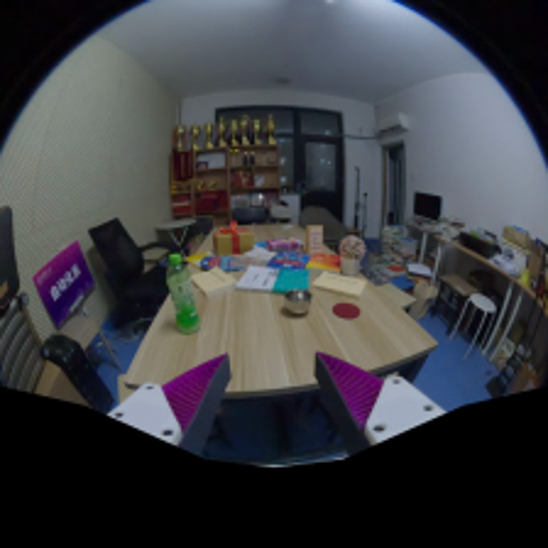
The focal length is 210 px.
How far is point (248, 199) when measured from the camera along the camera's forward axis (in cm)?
336.1

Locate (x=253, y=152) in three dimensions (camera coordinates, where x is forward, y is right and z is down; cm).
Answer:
(305.4, -35.8, -193.5)

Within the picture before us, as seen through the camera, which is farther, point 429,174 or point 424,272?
point 429,174

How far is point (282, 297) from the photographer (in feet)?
2.402

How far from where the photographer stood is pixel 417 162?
90.14 inches

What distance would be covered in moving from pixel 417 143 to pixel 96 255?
4104mm

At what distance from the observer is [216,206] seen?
10.605 feet

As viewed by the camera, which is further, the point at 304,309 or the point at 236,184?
the point at 236,184

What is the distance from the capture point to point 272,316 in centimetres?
61.9

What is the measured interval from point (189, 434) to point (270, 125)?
12.046ft

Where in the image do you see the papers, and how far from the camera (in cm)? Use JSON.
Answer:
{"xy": [258, 280], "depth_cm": 81.1}

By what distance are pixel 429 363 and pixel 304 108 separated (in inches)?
159.35

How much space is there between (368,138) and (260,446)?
15.016 ft

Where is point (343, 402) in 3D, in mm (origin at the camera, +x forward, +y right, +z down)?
(86, 33, 63)

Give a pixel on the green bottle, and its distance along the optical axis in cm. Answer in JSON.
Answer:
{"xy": [182, 294], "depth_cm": 49.2}

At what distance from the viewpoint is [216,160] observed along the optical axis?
9.943 feet

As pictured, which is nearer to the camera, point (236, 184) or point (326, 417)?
point (326, 417)

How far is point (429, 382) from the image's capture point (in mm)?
1002

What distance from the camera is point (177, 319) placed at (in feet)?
1.710

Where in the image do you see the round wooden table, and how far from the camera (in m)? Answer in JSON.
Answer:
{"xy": [245, 343], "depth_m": 0.501}
